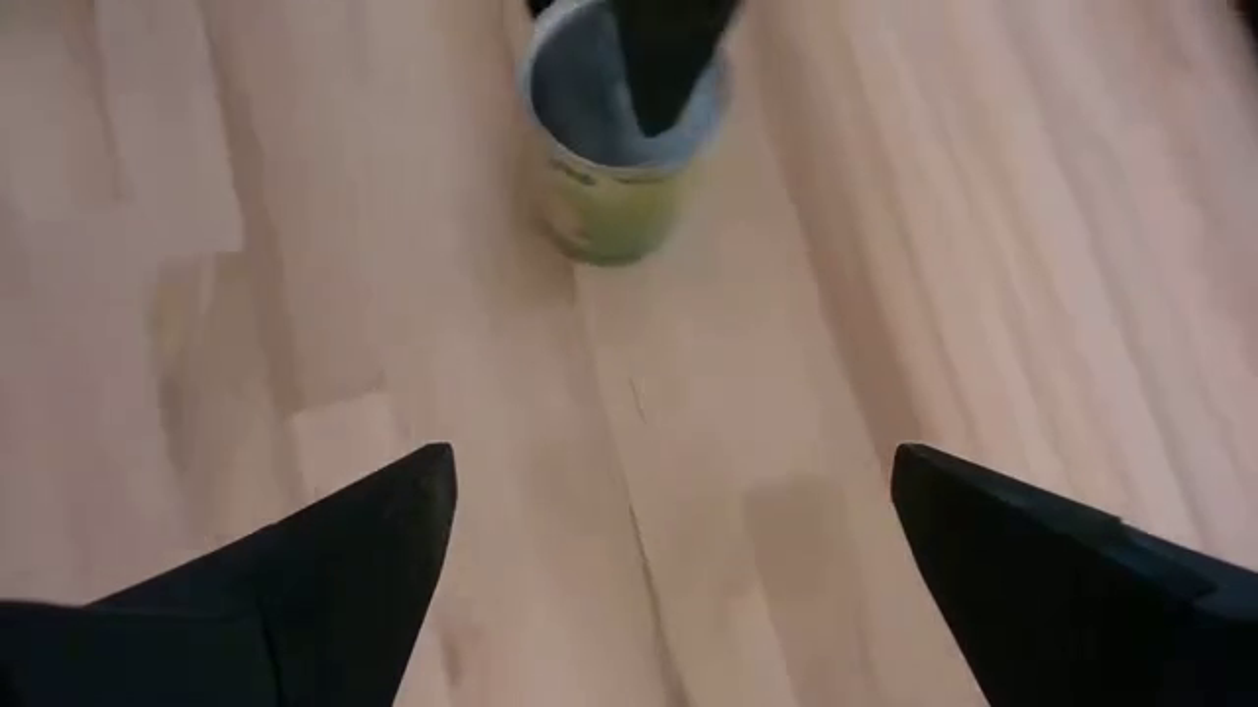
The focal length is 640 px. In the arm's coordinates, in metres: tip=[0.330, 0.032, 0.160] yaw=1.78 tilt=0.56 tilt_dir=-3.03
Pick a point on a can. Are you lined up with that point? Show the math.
Can: pixel (618, 175)
Spot straight below the gripper: (624, 477)
Gap right in the image ≈ -0.008 m
Gap up in the image ≈ 0.097 m
Image right, in the arm's axes = (cos(yaw), sin(yaw)) = (cos(1.78), sin(1.78)) = (-0.208, 0.978)
Image up, in the arm's axes = (-sin(yaw), cos(yaw)) = (-0.978, -0.208)
Move = gap right × image right + gap up × image up = -0.008 × (-0.208, 0.978) + 0.097 × (-0.978, -0.208) = (-0.093, -0.028) m
New position = tip + move = (0.330, 0.032) + (-0.093, -0.028) = (0.237, 0.004) m
Length of the move = √((-0.093)² + (-0.028)²) = 0.097 m
Lined up (within 0.02 m)? 0.097 ≥ 0.02, so no
